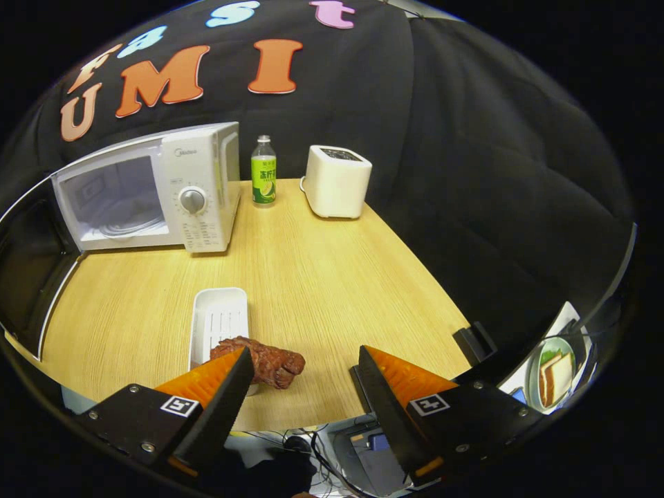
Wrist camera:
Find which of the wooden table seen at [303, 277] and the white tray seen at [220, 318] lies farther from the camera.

The wooden table

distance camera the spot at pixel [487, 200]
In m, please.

Approx. 0.534 meters

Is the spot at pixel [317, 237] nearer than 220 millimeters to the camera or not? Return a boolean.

False

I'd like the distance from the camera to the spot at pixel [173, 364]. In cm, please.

Approx. 16.4 centimeters

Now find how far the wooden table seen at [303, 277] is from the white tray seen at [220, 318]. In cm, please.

Approx. 13.9 centimeters

